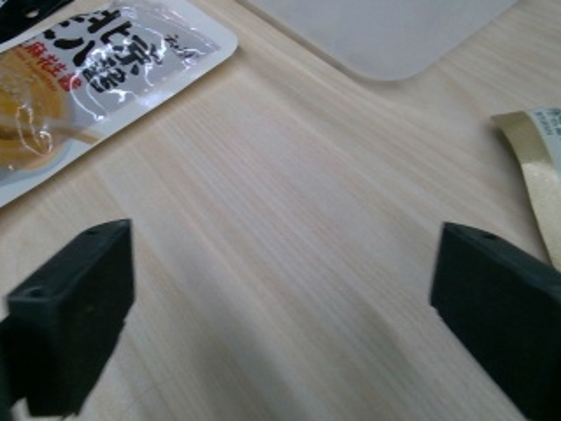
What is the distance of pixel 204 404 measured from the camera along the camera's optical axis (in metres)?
0.110

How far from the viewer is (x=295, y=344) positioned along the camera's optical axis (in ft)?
0.394

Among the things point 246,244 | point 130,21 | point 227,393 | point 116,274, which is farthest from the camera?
point 130,21

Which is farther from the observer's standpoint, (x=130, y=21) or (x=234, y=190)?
(x=130, y=21)

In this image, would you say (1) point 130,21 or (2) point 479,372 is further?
(1) point 130,21

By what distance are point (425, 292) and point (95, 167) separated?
0.441ft

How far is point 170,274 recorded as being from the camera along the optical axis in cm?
13.0

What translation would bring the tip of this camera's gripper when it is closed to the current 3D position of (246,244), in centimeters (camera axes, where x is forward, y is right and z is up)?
(2.4, -1.1, -0.6)

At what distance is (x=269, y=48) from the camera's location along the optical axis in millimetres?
190

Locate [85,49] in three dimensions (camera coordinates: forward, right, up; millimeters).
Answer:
(164, -88, 73)

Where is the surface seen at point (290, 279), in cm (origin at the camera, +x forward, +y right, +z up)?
(13.1, 0.3, -2.4)

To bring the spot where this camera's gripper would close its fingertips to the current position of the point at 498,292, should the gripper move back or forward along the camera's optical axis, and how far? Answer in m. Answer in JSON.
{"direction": "back", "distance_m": 0.036}

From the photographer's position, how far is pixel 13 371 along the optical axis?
0.057m

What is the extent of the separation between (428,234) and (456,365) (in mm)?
44

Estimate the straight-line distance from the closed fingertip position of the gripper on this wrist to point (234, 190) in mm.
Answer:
42

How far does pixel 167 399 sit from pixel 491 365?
8.5 centimetres

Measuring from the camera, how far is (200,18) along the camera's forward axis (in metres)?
0.189

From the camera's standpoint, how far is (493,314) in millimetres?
78

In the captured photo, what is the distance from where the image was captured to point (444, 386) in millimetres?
116

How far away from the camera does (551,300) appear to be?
6.6 centimetres

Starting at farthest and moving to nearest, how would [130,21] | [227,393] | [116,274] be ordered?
[130,21] → [227,393] → [116,274]

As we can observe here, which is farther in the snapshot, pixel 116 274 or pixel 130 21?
pixel 130 21

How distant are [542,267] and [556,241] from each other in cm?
7.6

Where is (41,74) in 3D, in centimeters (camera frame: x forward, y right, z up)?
(15.5, -10.3, 5.9)

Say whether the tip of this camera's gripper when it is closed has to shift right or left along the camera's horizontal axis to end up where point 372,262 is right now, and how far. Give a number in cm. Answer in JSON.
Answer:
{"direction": "right", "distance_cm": 3.3}

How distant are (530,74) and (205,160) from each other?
0.497ft

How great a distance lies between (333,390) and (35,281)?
0.289ft
